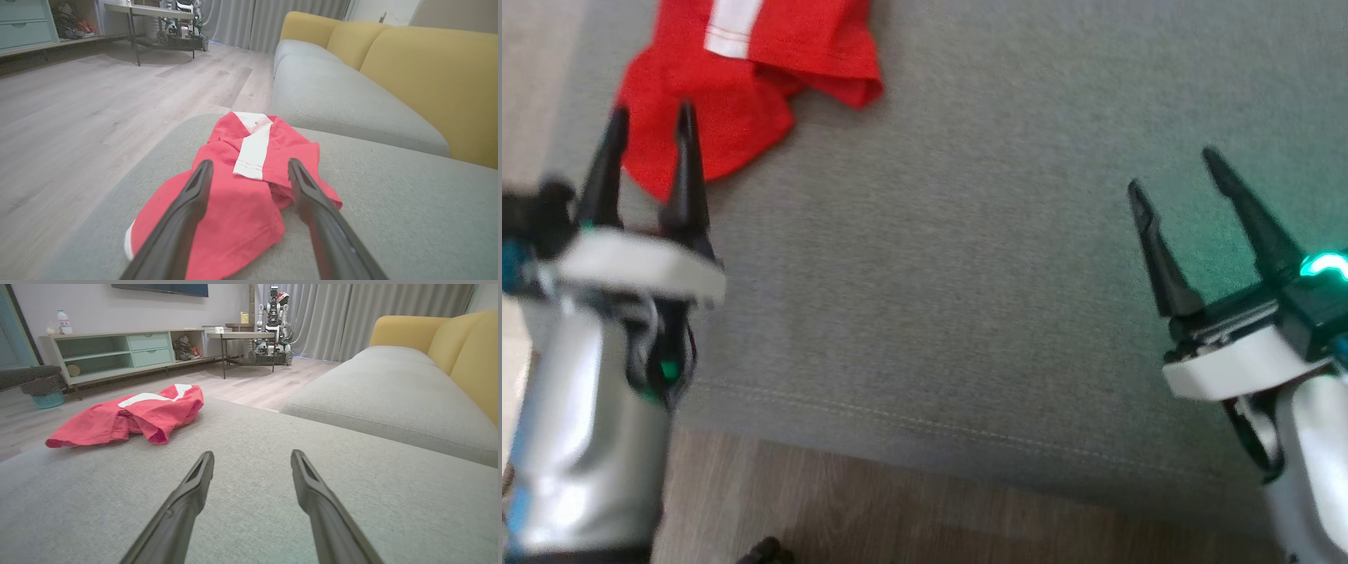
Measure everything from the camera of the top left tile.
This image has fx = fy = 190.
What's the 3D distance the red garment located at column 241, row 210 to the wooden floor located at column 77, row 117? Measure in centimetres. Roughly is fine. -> approx. 119 centimetres
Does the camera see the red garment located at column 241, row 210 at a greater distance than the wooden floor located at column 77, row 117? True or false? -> false
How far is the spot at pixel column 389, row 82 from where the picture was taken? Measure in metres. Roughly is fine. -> approx. 1.03 metres
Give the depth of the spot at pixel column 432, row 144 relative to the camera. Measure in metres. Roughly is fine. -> approx. 0.57 metres
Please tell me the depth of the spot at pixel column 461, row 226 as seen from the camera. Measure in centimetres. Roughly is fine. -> approx. 23 centimetres
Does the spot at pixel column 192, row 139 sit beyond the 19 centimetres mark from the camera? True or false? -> true
